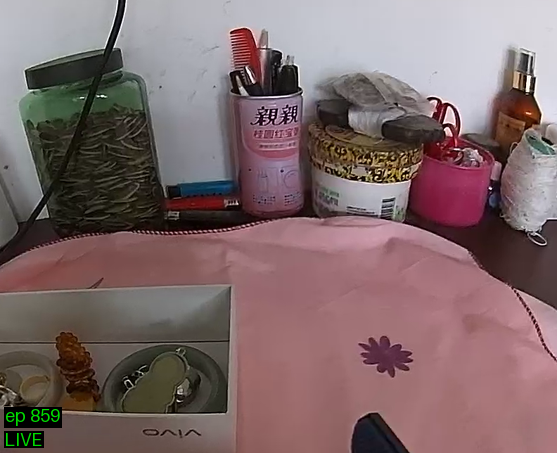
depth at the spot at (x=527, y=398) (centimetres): 22
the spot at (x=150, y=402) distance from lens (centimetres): 20
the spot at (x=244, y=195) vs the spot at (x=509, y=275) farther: spot at (x=244, y=195)
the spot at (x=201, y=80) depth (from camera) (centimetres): 40
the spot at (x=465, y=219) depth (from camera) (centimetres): 41
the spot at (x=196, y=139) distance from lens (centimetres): 42
